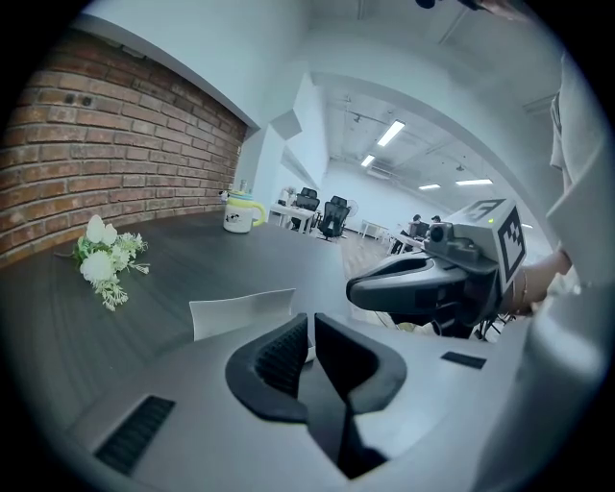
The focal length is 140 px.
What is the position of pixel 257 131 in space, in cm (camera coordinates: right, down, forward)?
(-40.5, -89.9, 93.7)

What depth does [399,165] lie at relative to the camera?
4.308 meters

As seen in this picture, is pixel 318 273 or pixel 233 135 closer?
pixel 318 273

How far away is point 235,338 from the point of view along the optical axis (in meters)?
0.062

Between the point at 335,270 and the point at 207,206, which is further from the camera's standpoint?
the point at 207,206

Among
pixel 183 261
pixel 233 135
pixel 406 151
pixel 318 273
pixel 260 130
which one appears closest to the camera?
pixel 183 261

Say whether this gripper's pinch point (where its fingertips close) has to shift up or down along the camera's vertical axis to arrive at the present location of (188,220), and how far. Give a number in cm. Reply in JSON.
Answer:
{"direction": "up", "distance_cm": 16.2}

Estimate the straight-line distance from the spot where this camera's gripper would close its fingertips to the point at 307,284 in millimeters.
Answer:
265

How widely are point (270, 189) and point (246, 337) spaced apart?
146.1 cm

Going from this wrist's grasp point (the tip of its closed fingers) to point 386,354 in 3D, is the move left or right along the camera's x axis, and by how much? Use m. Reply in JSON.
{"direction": "right", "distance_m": 0.025}

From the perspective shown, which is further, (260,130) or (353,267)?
(353,267)

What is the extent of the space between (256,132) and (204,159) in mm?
489

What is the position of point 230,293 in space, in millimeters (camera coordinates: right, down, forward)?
(-154, 96, 258)

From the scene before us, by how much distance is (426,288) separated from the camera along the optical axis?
0.296 feet

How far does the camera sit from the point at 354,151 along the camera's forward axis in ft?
14.596

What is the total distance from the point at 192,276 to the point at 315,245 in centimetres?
53.0

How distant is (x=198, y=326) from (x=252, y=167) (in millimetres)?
1172

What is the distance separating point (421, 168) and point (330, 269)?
5.631m

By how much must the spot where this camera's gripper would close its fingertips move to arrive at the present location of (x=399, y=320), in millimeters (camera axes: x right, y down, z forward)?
(89, 28, 21)

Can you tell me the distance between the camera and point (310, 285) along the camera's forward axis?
0.369 metres

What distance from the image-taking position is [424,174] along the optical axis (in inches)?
160.87

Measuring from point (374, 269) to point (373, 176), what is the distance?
5905mm

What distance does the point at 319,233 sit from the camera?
135.16 inches

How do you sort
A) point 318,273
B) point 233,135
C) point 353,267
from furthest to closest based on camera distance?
1. point 353,267
2. point 233,135
3. point 318,273

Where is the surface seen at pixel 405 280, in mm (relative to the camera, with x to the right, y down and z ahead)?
(76, 28, 100)

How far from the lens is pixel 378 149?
3.762 metres

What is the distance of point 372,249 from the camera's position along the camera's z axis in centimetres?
433.0
